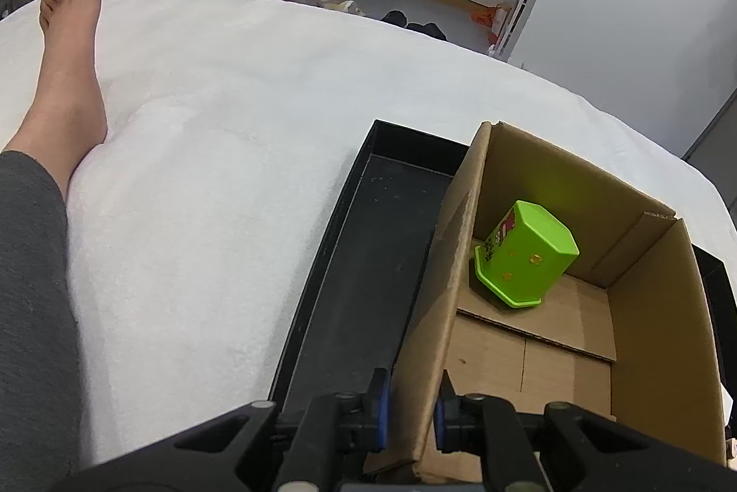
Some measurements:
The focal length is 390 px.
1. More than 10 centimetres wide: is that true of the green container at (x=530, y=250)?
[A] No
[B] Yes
[A] No
